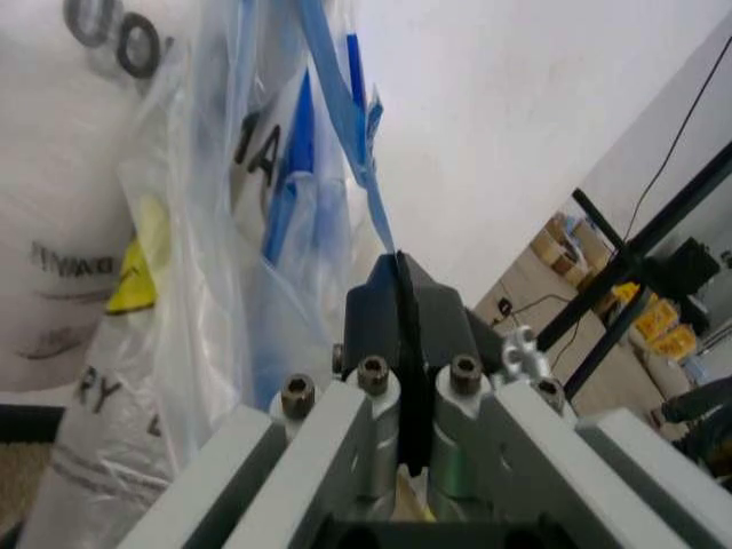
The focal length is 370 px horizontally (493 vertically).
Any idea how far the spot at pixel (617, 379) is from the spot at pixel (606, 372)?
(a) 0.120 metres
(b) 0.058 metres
a

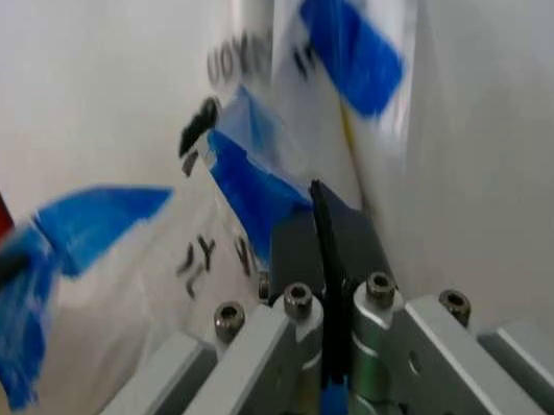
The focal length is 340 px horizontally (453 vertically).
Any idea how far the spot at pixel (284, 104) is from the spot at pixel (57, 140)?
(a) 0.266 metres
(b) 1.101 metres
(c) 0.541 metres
c

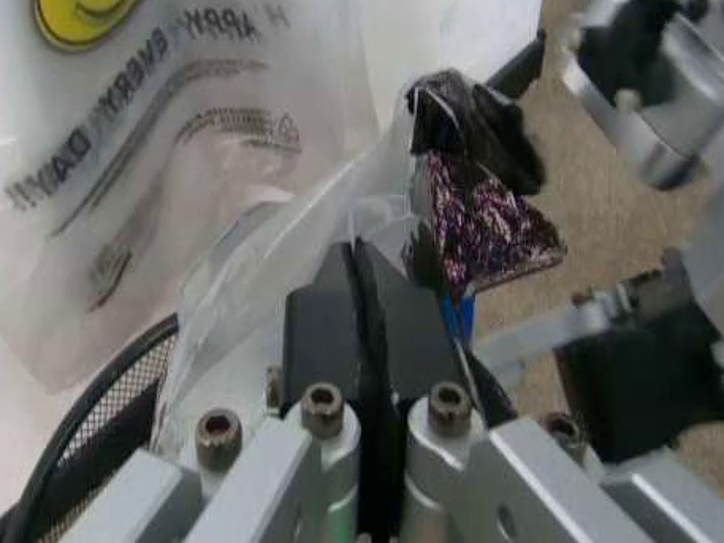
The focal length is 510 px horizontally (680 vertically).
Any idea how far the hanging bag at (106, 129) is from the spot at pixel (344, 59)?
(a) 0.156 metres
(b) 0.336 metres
a

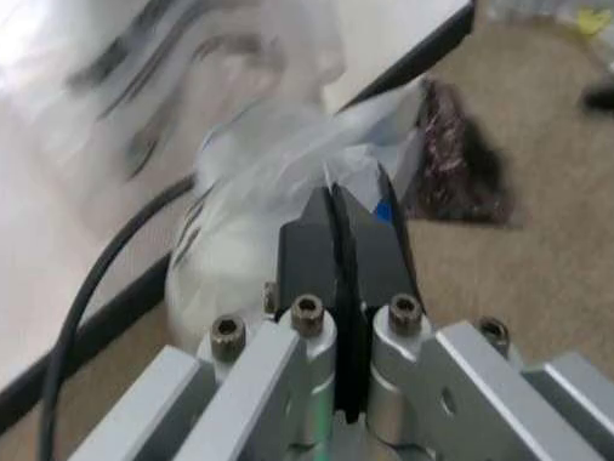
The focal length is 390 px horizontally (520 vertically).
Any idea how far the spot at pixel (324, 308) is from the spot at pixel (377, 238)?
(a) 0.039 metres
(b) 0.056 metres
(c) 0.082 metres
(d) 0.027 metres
d

